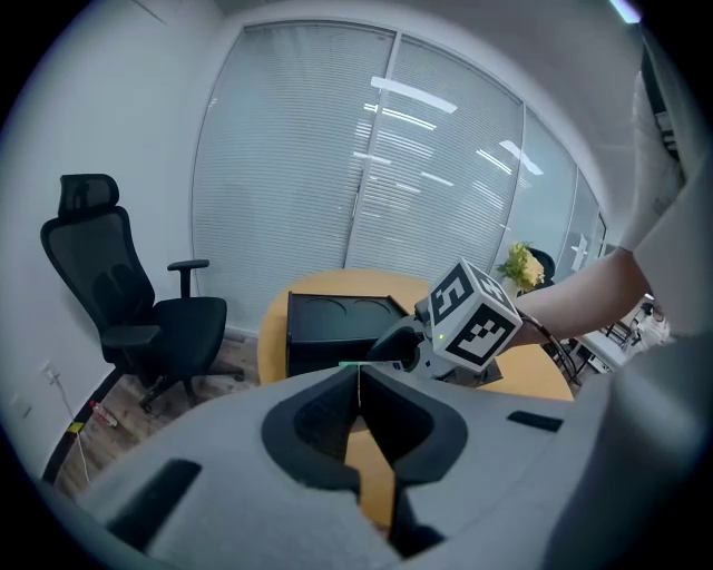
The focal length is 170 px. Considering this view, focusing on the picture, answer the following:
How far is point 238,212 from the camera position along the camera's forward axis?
2.695 ft

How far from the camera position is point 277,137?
67.8 centimetres

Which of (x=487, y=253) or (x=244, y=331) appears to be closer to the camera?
(x=487, y=253)

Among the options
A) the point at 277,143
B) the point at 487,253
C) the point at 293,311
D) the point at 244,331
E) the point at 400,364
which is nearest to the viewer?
the point at 400,364

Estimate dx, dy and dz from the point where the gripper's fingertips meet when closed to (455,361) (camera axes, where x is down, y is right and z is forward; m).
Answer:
(0.018, 0.084, 0.027)

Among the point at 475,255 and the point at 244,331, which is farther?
the point at 244,331

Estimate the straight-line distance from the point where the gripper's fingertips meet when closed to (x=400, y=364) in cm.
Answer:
17.1

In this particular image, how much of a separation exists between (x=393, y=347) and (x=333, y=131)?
1.025m

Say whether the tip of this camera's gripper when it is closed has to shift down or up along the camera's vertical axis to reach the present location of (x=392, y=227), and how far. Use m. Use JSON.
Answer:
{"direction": "up", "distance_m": 0.387}

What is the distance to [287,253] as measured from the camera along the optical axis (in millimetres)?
957

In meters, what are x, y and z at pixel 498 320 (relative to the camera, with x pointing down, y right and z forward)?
(0.030, 0.121, 0.117)

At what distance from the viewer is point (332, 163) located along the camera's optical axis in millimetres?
770

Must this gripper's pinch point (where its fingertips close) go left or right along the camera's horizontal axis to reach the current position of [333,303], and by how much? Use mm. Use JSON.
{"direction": "left", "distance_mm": 56}

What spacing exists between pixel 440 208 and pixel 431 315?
96.9 centimetres

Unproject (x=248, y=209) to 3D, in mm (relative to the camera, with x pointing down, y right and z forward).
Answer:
(-434, -620, 825)

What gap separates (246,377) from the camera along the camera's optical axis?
988mm

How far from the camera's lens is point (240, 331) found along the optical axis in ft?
3.785

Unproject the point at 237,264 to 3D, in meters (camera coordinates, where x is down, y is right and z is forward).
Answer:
(-0.134, -0.767, 0.951)

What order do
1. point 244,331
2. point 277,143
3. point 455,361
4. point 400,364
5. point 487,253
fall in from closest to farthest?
point 455,361 → point 400,364 → point 277,143 → point 487,253 → point 244,331

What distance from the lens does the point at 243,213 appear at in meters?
0.827

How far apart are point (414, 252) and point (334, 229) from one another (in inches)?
19.83

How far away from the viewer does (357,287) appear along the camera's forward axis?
609 millimetres

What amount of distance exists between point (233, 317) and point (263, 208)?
0.851 meters

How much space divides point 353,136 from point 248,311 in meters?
1.300

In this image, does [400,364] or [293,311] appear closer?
[400,364]

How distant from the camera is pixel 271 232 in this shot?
89.4 cm

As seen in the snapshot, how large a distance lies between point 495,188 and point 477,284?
126.7 cm
